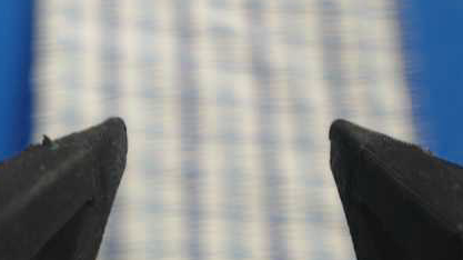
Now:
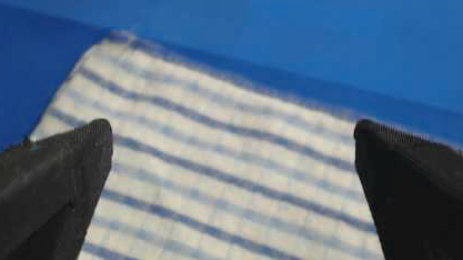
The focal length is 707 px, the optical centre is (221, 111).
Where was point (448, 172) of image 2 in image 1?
on the gripper
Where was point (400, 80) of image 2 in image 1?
out of view
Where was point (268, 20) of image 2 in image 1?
out of view
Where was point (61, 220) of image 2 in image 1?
on the gripper
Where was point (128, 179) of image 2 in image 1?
out of view
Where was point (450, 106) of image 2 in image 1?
out of view
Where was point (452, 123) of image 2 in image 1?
out of view
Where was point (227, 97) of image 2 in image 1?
out of view
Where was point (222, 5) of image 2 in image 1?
out of view
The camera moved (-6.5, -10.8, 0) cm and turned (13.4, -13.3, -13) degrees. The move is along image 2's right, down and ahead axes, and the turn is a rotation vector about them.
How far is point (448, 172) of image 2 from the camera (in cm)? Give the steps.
In image 1: it moves with the camera, so can't triangulate
Estimated depth ≈ 11.1 cm
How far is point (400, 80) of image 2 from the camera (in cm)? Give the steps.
In image 1: out of view, so can't triangulate
Estimated depth ≈ 36.2 cm
